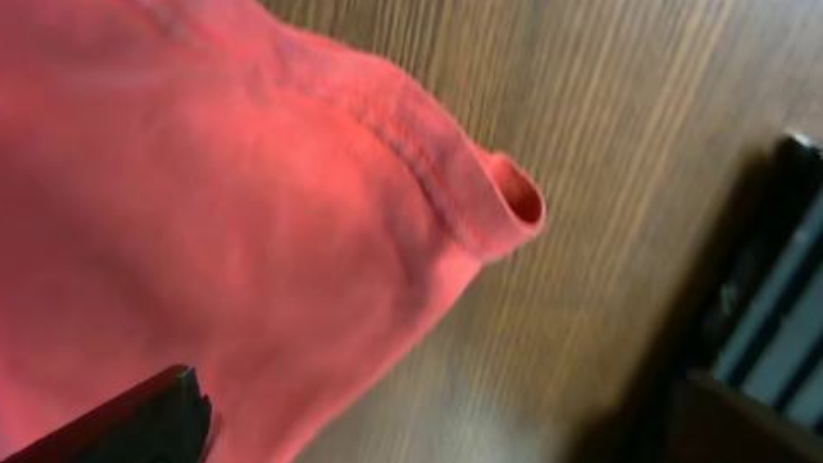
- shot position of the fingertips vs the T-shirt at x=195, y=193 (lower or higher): lower
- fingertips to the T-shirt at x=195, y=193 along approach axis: 7 centimeters
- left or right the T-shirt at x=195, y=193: left
